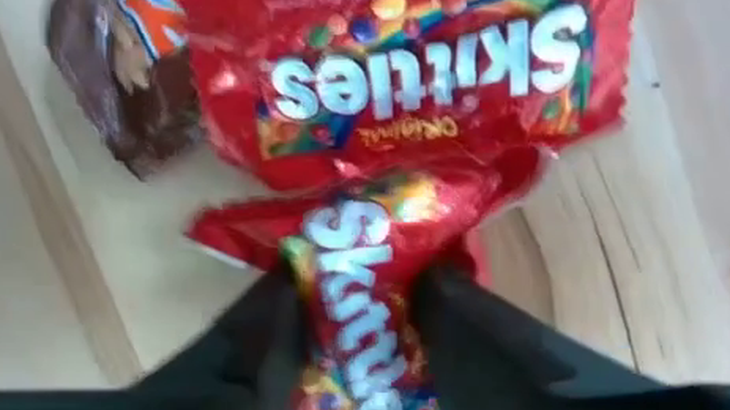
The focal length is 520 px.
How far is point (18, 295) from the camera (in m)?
0.125
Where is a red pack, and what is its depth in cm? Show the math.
Position in the image: (407, 38)
Endpoints: (191, 54), (628, 54)
Apparent span = 628 - 191 = 437 px
Actual span: about 7.1 cm
Depth = focal length * actual span / apparent span = 520 * 7.1 / 437 = 8.4 cm
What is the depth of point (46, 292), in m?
0.124
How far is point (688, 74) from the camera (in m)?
0.089
